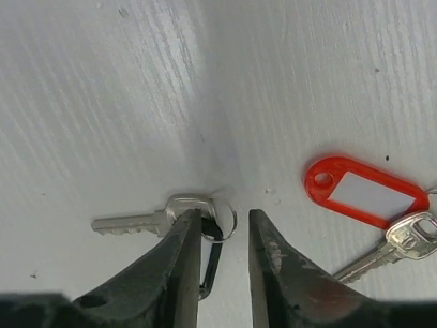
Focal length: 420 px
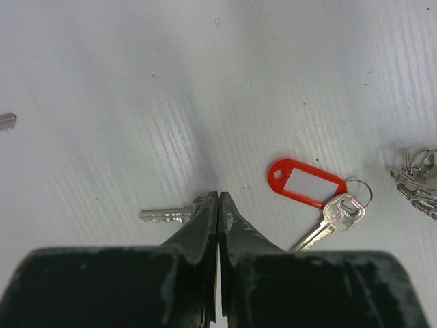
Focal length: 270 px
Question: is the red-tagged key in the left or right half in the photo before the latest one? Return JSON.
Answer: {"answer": "right"}

